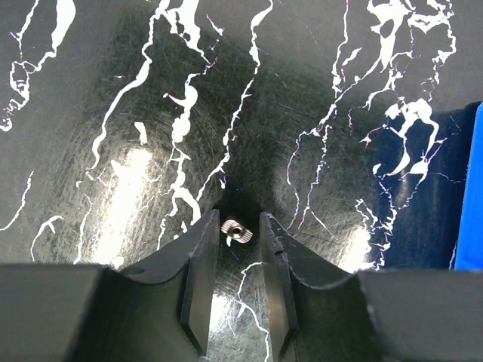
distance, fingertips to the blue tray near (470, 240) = 12.0 centimeters
